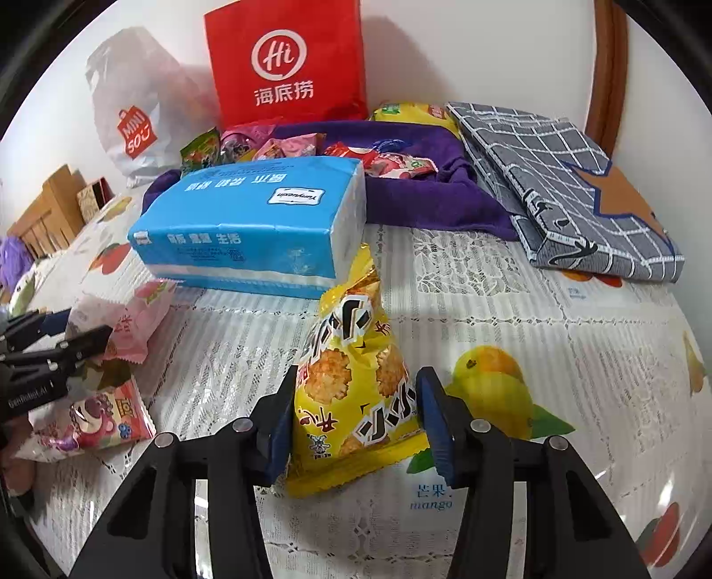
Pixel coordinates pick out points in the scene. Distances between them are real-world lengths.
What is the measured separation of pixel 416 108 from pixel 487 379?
1.313 ft

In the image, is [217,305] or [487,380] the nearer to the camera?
[487,380]

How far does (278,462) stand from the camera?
0.235 ft

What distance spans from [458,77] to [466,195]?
1.205 feet

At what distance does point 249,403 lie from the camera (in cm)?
11.8

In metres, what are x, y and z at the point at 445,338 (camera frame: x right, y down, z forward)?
(0.044, 0.019, 0.140)

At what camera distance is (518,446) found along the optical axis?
0.218ft

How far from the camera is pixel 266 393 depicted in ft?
0.402

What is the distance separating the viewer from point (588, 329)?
137 mm

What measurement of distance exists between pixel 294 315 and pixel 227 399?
2.40 inches

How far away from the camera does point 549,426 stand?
10.2 cm

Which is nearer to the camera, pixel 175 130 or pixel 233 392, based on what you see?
pixel 233 392

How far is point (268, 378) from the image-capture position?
0.128 meters

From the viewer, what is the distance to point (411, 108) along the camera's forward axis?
13.27 inches

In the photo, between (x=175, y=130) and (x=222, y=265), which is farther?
(x=175, y=130)

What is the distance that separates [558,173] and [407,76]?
1.002 feet

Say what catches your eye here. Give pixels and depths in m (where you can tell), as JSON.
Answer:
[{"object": "strawberry-bear packet", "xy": [94, 419]}, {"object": "yellow cracker bag", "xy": [352, 356], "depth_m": 0.090}, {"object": "grey checked pouch", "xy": [561, 178], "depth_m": 0.237}]

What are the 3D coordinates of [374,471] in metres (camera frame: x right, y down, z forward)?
(0.005, 0.068, 0.096)
